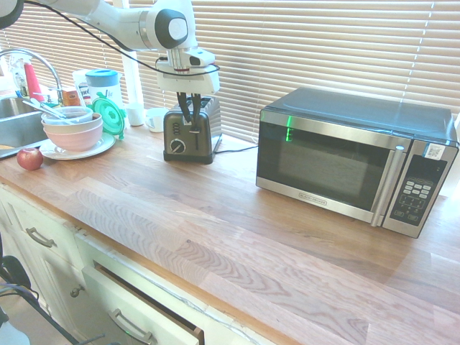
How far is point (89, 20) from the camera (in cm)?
59.6
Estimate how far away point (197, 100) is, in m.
0.831
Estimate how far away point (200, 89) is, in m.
0.797
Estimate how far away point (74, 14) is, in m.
0.492
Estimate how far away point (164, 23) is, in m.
0.633
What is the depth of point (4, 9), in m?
0.333
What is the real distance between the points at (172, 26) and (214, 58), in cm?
15.3
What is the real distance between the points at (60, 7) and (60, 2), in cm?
1.4
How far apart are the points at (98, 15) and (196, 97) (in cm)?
30.8
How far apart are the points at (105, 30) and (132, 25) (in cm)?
6.2
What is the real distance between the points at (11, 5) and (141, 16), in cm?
34.4
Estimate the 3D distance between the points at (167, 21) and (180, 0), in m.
0.092
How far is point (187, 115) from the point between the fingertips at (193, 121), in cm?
2.7
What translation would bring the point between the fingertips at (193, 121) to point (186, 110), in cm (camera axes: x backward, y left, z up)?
1.9, 2.0, 3.0
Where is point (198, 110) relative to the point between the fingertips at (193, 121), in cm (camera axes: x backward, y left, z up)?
4.2, -1.8, 2.5
